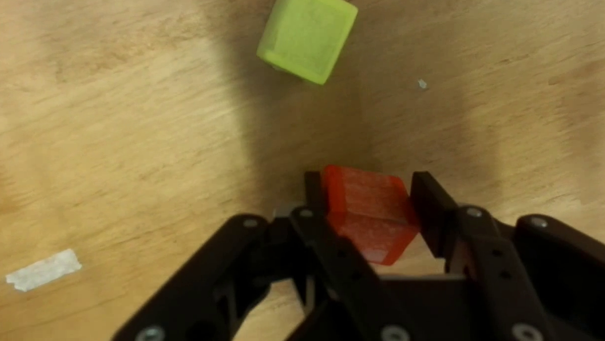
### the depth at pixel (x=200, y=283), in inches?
3.6 inches.

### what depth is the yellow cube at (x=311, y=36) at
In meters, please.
0.140 meters.

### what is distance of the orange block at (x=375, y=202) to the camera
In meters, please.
0.151 meters.

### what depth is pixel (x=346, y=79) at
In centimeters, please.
17.3 centimeters.

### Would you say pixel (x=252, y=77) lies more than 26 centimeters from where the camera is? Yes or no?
No.

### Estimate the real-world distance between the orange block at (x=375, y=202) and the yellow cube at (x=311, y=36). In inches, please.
2.8 inches.

